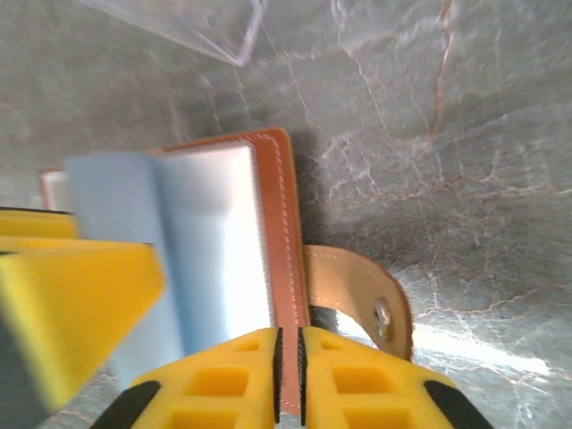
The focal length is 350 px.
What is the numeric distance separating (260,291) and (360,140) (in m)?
0.061

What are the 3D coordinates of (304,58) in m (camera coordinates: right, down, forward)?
(0.005, -0.053, 0.120)

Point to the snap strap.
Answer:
[375,299]

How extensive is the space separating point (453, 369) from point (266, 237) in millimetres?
76

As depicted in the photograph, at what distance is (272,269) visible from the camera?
0.385 feet

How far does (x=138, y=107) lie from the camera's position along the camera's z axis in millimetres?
158

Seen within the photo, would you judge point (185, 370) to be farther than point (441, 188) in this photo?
No

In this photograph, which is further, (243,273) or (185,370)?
(243,273)

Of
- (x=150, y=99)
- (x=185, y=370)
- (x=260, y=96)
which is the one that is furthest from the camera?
(x=150, y=99)

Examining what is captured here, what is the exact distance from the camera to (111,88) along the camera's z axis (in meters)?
0.163

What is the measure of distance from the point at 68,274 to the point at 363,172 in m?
0.089

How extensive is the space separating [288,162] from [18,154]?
0.617 feet

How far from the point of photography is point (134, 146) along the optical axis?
16.3 centimetres

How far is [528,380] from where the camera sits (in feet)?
0.347

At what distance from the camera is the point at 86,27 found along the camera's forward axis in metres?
0.164

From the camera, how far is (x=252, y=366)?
0.227 ft

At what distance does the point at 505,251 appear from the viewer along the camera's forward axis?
0.103 meters

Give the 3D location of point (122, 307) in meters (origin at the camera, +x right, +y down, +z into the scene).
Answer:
(-0.043, 0.025, 0.089)
